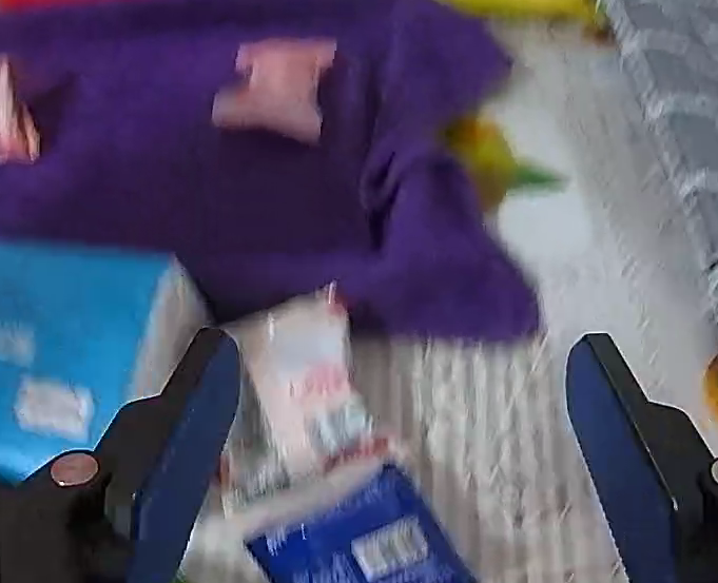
Depth estimate for the spot at pixel (658, 570), please. A rough figure will do. Answer: 69 millimeters
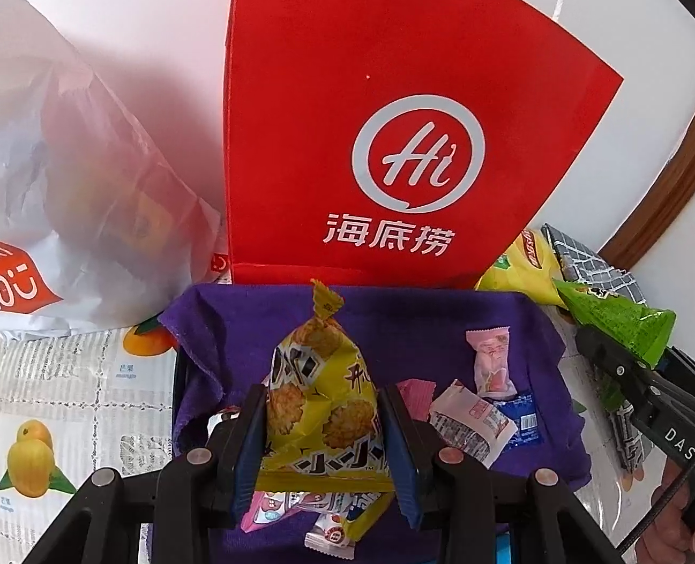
Depth estimate for the spot at pixel (336, 222), please. A rough figure will do. Answer: 216 millimeters
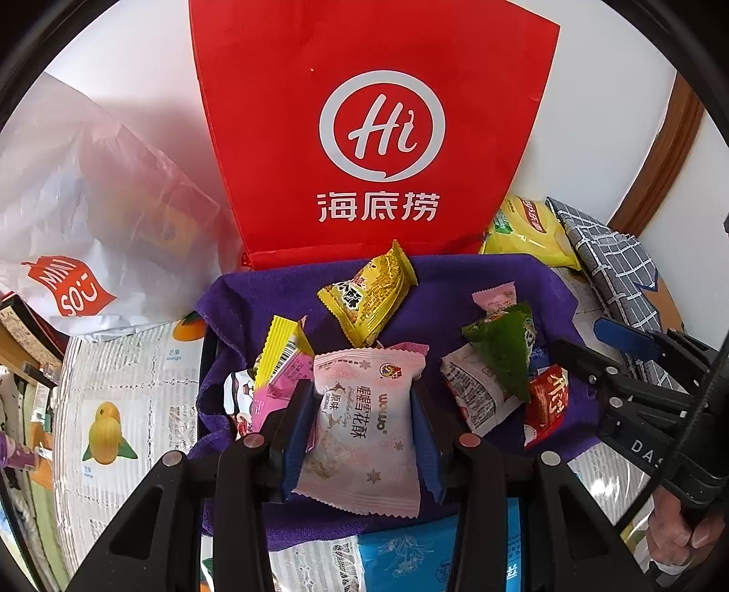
Depth estimate for the spot at pixel (194, 336), please. A rough figure will do. Answer: 231 millimeters
